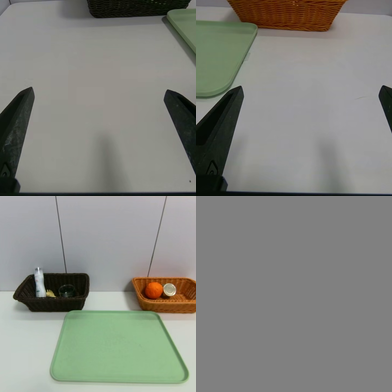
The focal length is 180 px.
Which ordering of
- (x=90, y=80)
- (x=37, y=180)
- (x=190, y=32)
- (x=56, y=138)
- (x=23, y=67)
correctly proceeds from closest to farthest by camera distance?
(x=37, y=180) → (x=56, y=138) → (x=90, y=80) → (x=23, y=67) → (x=190, y=32)

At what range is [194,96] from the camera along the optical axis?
24.7 cm

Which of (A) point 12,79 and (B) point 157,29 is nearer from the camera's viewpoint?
(A) point 12,79

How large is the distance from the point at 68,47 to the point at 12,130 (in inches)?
11.38

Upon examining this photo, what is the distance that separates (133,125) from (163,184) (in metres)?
0.07

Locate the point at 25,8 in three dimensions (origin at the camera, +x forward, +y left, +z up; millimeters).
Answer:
(509, 218, 267)

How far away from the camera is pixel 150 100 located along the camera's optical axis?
0.24 metres

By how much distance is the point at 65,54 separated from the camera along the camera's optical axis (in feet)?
1.07

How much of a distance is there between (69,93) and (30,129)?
0.249 feet

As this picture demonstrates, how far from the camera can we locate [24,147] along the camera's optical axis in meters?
0.19

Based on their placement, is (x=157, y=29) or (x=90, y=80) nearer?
(x=90, y=80)

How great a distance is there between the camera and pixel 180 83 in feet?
0.88

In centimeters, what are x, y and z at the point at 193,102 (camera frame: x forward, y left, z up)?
(24.0, -12.6, -0.6)

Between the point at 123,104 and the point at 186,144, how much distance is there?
0.14 meters

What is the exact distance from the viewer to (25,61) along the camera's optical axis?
12.31 inches

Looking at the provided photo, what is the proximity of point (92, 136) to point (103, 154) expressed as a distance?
2.6 centimetres

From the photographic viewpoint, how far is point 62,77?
27.7 cm

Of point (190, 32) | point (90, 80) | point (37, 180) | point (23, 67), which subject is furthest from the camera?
point (190, 32)

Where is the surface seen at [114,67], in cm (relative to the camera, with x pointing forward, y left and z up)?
(29.6, -2.6, 5.2)

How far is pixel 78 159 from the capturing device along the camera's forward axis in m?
0.18

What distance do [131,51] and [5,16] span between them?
0.38 meters

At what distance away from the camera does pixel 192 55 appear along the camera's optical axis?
31.9cm

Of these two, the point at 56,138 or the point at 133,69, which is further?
the point at 133,69
